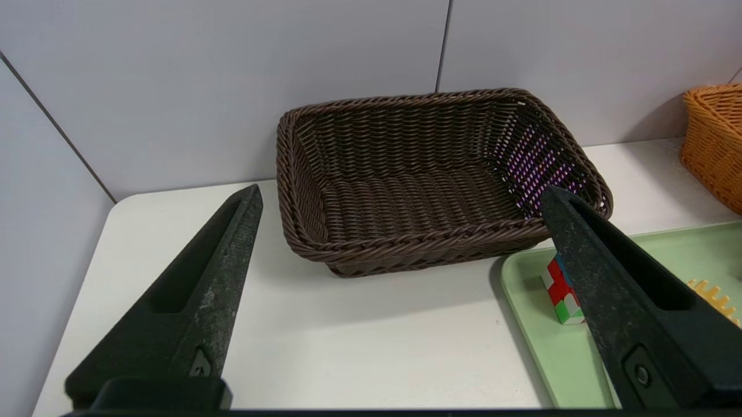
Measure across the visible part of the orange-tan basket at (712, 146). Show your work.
Physical span ≈ 13.8 cm
Edge pixels: (710, 86), (710, 191)
Span in the image = 191 - 86 = 105 px
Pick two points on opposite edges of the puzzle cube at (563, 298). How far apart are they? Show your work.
Physical span ≈ 5.9 cm
Edge pixels: (549, 262), (573, 323)
Span in the image = √((573 - 549)² + (323 - 262)²) = 66 px
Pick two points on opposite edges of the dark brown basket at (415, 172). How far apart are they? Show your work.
Physical span ≈ 29.9 cm
Edge pixels: (279, 196), (589, 160)
Span in the image = √((589 - 279)² + (196 - 160)²) = 312 px
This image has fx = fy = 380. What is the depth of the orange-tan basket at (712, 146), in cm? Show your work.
Distance from the camera = focal length · physical span / span in the image = 380 · 13.8 / 105 = 49.9 cm
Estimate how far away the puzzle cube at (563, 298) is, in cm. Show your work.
Distance from the camera = focal length · physical span / span in the image = 380 · 5.9 / 66 = 34.0 cm
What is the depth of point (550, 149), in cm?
40.2
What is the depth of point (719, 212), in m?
0.45
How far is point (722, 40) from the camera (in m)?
0.44
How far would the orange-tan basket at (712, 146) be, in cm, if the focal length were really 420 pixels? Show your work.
Distance from the camera = focal length · physical span / span in the image = 420 · 13.8 / 105 = 55.2 cm
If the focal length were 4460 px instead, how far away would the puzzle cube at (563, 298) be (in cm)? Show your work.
Distance from the camera = focal length · physical span / span in the image = 4460 · 5.9 / 66 = 398.7 cm
